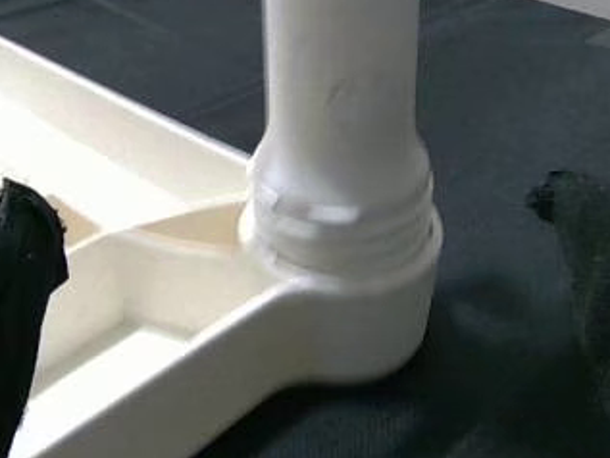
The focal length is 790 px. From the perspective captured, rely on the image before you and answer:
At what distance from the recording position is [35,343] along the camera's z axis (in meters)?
0.091

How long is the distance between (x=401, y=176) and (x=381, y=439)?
70mm

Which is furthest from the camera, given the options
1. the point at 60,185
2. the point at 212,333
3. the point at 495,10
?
the point at 495,10

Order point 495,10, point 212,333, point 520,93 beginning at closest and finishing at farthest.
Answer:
point 212,333 → point 520,93 → point 495,10

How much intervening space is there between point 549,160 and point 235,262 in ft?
0.548

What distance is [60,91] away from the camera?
1.077 ft

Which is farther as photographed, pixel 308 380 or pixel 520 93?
pixel 520 93

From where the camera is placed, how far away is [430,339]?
0.243 metres

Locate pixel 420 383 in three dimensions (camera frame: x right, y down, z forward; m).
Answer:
(0.032, 0.043, 0.229)

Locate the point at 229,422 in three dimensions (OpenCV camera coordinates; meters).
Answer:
(-0.021, 0.051, 0.215)

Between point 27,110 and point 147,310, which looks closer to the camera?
point 147,310

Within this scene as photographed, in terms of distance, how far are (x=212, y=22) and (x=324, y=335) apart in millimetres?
292

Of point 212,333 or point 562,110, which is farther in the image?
point 562,110

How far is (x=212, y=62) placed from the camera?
41.1 cm

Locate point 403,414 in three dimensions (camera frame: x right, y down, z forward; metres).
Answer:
(0.026, 0.050, 0.221)

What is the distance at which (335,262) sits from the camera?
0.208m

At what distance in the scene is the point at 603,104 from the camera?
377mm

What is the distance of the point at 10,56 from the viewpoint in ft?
1.159

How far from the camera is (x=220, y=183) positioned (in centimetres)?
26.6

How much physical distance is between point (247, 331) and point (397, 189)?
0.174 feet

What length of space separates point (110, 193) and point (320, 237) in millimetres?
125

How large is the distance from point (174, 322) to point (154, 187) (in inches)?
2.97

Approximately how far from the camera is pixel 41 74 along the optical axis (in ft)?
1.104
